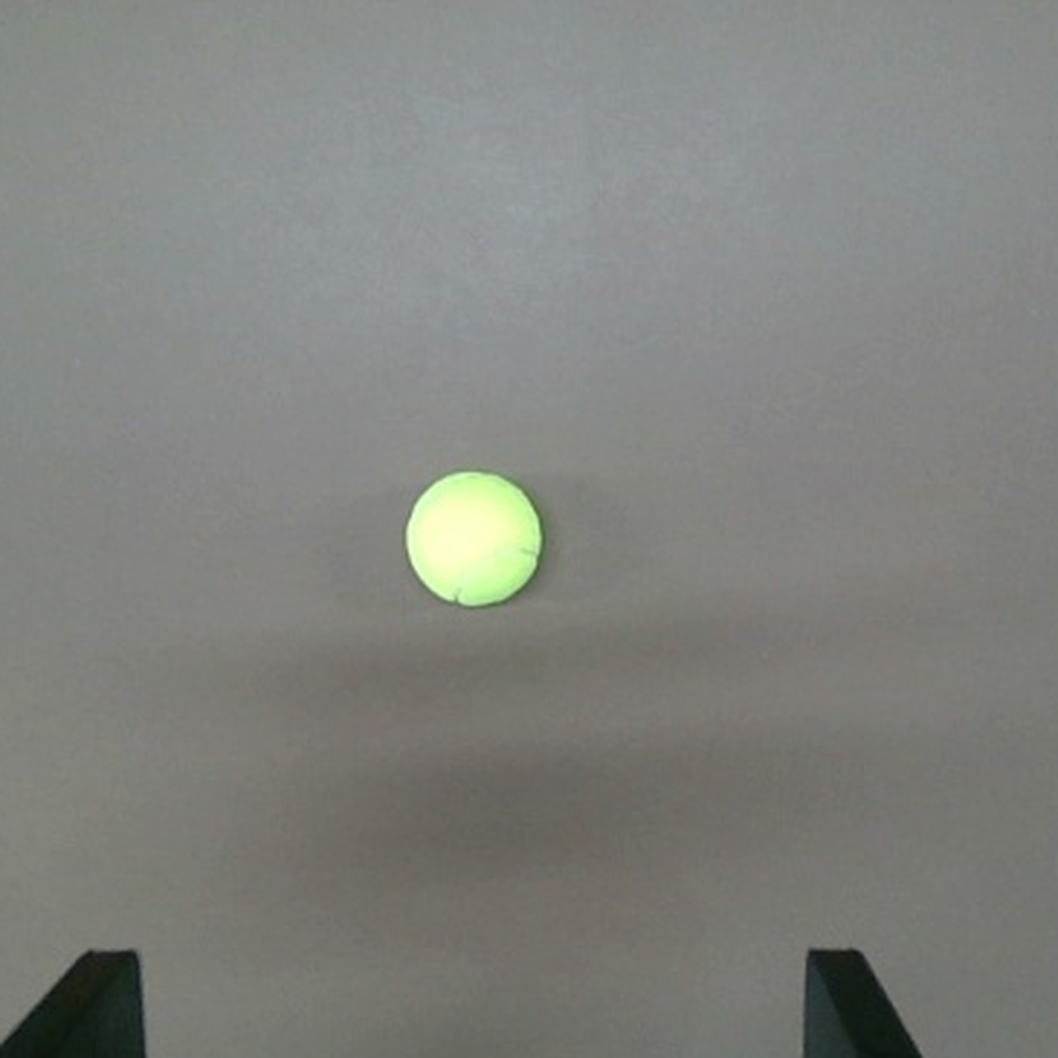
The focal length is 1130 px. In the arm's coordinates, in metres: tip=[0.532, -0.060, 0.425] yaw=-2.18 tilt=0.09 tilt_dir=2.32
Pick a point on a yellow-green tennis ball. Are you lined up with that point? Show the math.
Yellow-green tennis ball: at (471, 537)
Going straight down, the gripper lands at: (545, 513)
Gap right in the picture ≈ -0.034 m
Gap up in the picture ≈ -0.003 m
Picture right, in the arm's axes = (cos(yaw), sin(yaw)) = (cos(-2.18), sin(-2.18)) = (-0.572, -0.820)
Picture up, in the arm's axes = (-sin(yaw), cos(yaw)) = (0.820, -0.572)
Move = gap right * picture right + gap up * picture up = -0.034 * (-0.572, -0.820) + (-0.003) * (0.820, -0.572) = (0.017, 0.030) m
Goal = tip + move = (0.532, -0.060) + (0.017, 0.030) = (0.549, -0.030) m
Distance to move = sqrt(0.017^2 + 0.030^2) = 0.034 m
Lined up (within 0.02 m)? 0.034 >= 0.02, so no
